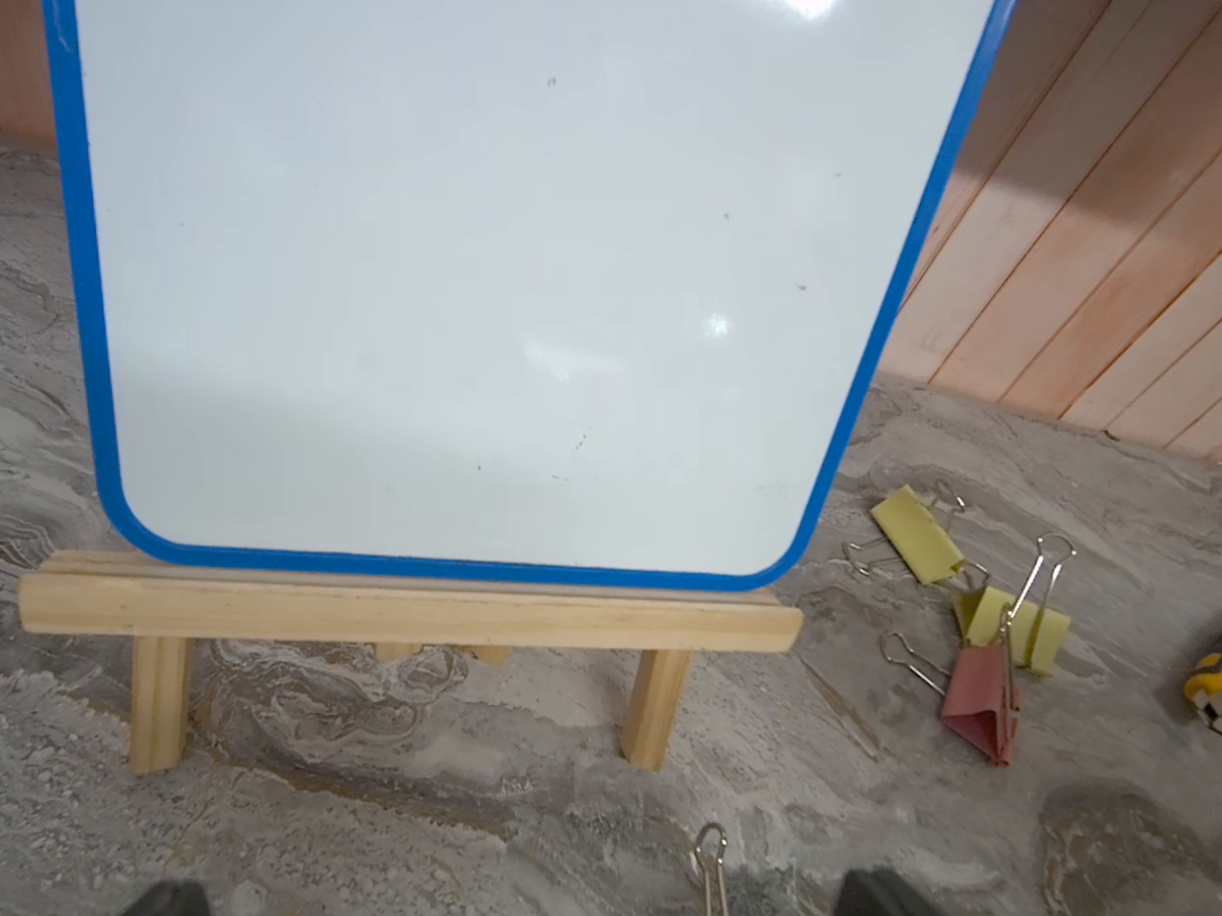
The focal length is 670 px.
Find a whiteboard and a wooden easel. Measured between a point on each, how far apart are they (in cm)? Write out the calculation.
Whiteboard: at (503, 187), depth ~ 15.3 cm
Wooden easel: at (87, 591), depth ~ 16.5 cm
Difference across the image ~ 13.6 cm
Depth difference = 16.5 - 15.3 = 1.2 cm
Distance = sqrt(difference across the image**2 + depth difference**2) = sqrt(13.6**2 + 1.2**2) = 13.7 cm
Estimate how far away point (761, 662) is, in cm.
31.0
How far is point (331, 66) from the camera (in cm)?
13.8
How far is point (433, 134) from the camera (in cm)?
14.6
